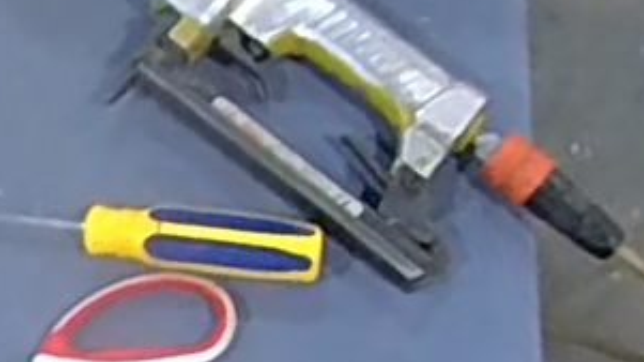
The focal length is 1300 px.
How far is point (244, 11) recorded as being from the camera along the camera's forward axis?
0.642 metres

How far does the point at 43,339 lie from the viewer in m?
0.608

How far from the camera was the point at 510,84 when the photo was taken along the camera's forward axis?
27.12 inches

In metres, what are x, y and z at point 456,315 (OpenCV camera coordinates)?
(0.066, 0.066, 0.639)

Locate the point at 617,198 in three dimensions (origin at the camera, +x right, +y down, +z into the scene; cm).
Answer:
(32.1, 1.9, 143.8)

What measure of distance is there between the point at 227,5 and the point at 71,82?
9.0 cm

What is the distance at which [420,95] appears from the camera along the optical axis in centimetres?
64.3

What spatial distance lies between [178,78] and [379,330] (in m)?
0.156

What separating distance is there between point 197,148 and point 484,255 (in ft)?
0.497

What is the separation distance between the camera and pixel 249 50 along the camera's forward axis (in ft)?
2.117

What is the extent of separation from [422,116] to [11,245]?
20.8 centimetres

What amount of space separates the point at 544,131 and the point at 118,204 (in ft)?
2.893

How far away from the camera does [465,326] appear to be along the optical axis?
0.639m

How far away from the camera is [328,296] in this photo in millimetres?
630

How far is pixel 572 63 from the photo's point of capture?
144.0 centimetres

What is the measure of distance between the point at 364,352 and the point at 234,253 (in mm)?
80

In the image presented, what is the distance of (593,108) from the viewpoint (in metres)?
1.437

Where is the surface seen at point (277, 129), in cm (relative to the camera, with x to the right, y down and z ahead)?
(-2.3, -2.6, 65.2)
